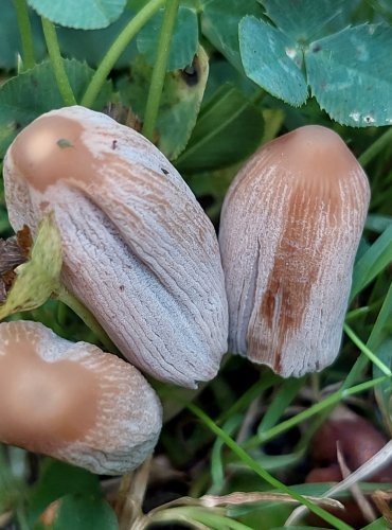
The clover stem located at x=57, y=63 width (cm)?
0.2 centimetres.
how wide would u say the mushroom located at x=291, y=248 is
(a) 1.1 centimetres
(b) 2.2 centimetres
b
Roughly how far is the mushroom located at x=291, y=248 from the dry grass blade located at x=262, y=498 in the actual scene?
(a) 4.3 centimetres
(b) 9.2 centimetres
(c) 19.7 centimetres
a
